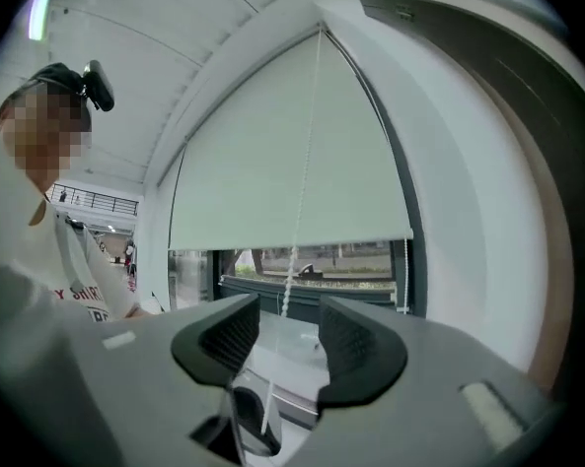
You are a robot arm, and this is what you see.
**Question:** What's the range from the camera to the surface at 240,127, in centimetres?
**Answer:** 70.8 cm.

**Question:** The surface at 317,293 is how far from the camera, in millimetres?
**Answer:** 466 mm.

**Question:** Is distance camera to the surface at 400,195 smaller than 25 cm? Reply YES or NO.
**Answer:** NO.

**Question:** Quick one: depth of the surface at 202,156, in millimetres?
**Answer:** 954 mm.

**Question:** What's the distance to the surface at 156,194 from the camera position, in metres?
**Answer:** 2.115 m.

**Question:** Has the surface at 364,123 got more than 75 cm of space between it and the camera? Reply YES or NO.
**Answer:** NO.

